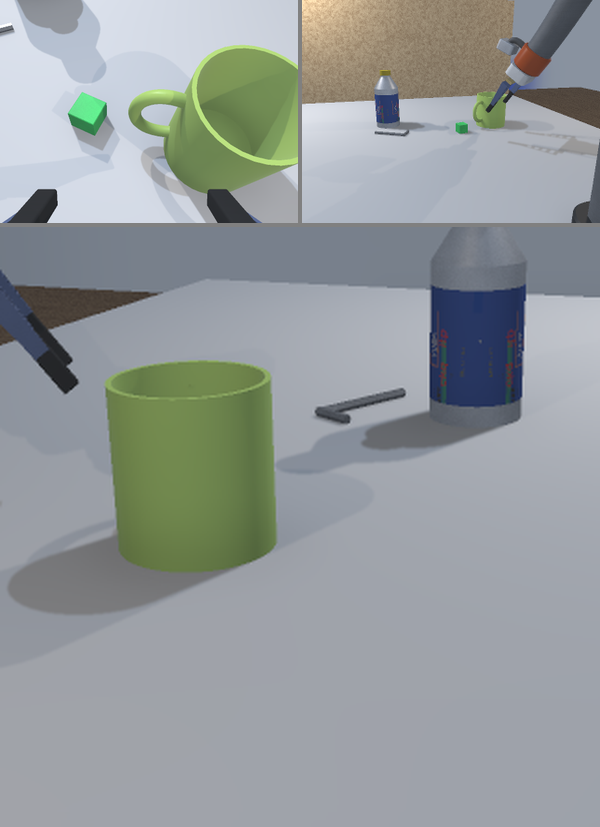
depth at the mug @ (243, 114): 235 millimeters
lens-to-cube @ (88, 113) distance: 208 millimeters
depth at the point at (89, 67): 261 millimeters
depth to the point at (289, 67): 176 millimeters
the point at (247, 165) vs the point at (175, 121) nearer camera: The point at (247, 165)
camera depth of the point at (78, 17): 293 millimeters
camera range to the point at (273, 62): 181 millimeters
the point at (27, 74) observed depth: 247 millimeters
